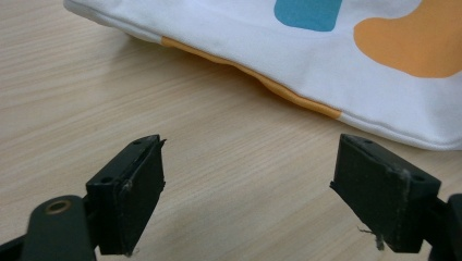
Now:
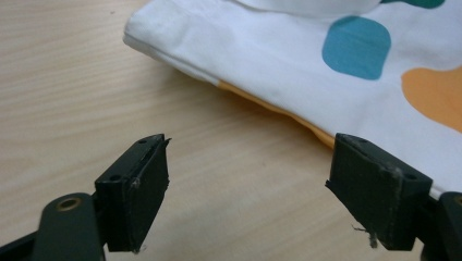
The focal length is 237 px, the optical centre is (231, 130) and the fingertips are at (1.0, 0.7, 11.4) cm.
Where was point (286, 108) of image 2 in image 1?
[229, 58]
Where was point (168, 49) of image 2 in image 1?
[107, 9]
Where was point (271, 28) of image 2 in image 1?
out of view
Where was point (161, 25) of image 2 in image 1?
out of view
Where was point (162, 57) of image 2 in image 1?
[104, 18]
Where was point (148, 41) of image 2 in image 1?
[87, 3]
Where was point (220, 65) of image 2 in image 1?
[161, 21]
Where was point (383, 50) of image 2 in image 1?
[336, 3]
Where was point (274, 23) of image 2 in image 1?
out of view
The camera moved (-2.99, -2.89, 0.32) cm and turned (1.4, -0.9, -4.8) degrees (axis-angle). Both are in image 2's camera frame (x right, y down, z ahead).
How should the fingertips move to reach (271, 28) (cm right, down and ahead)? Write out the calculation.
Match in image 1: out of view, so can't triangulate
Depth by eye ≈ 21.3 cm
Right of the camera = (x - centre x) · depth / focal length = (271 - 231) · 21.3 / 237 = 3.6 cm
Down from the camera = (y - centre y) · depth / focal length = (28 - 130) · 21.3 / 237 = -9.2 cm
From the fingertips = (right, down, depth) - fingertips = (3.6, -9.2, 21.3) - (1.0, 0.7, 11.4) = (2.6, -9.9, 9.9) cm
Would closing now pinch that exact spot? no
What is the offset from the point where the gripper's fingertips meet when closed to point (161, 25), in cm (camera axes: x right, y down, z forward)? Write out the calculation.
Match in image 1: out of view, so can't triangulate
Depth by eye ≈ 16.2 cm
Right of the camera = (x - centre x) · depth / focal length = (161 - 231) · 16.2 / 237 = -4.8 cm
Down from the camera = (y - centre y) · depth / focal length = (25 - 130) · 16.2 / 237 = -7.2 cm
From the fingertips = (right, down, depth) - fingertips = (-4.8, -7.2, 16.2) - (1.0, 0.7, 11.4) = (-5.8, -7.9, 4.8) cm
Would closing now pinch that exact spot? no
